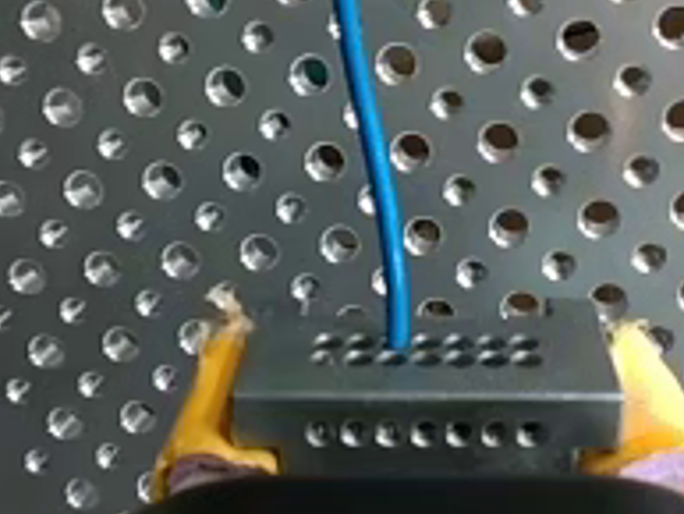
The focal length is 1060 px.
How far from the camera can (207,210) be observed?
25.7 cm

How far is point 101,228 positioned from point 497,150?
0.097 meters

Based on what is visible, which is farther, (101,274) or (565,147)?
(101,274)

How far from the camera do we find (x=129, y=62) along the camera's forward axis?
24.6 cm

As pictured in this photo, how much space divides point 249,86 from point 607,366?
14.7 cm

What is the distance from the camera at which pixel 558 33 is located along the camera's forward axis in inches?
8.82

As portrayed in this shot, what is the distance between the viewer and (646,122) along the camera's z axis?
226mm

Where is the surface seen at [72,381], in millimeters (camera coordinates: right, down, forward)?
(-68, 31, 277)

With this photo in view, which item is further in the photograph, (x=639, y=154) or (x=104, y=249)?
(x=104, y=249)

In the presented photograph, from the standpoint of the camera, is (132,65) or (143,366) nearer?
(132,65)

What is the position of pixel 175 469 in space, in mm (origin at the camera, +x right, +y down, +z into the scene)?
(-17, 22, 112)

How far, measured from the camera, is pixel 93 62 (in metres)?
0.250

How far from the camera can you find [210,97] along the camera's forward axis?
0.245 meters

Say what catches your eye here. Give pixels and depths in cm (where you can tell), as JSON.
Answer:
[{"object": "blue cable", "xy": [359, 69]}, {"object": "dark grey connector", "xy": [427, 381], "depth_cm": 11.1}]

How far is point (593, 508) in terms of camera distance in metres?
0.082

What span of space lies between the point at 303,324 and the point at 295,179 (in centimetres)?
12.5

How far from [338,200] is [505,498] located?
16.7cm

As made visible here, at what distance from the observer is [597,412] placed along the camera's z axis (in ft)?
0.357
